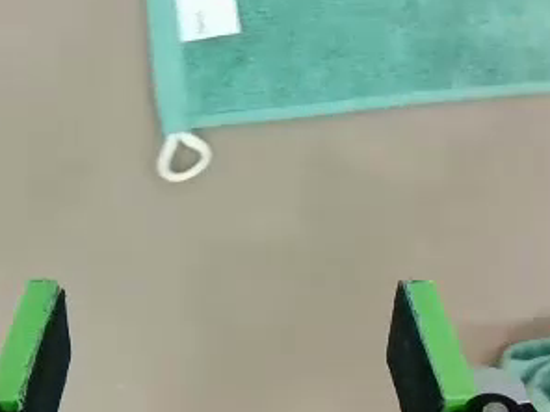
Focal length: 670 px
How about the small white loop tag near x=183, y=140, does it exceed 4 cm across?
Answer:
No.
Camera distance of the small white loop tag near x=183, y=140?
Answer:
37.9 cm.
